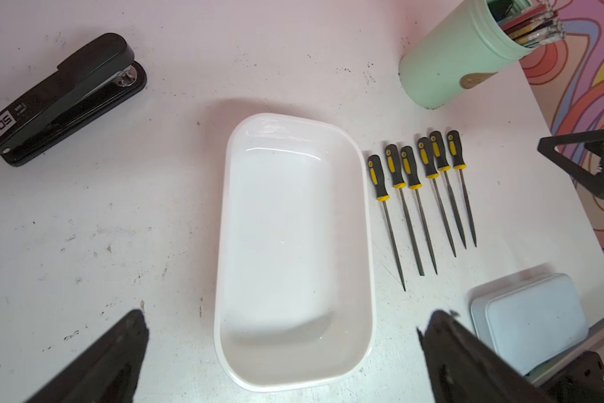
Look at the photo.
Say whether the mint-green cup at (468, 48) is left of the gripper. (yes/no)
Answer:
no
TCP to the black stapler at (98, 77), side/vertical/depth components? No need to be exact. Reply in plain English.
Answer:
186 millimeters left, 30 millimeters up and 231 millimeters forward from the fingertips.
Question for the scene: gripper goes 500 millimeters ahead in its facing direction — is the mint-green cup at (468, 48) still beyond it? (yes/no)
Answer:
no
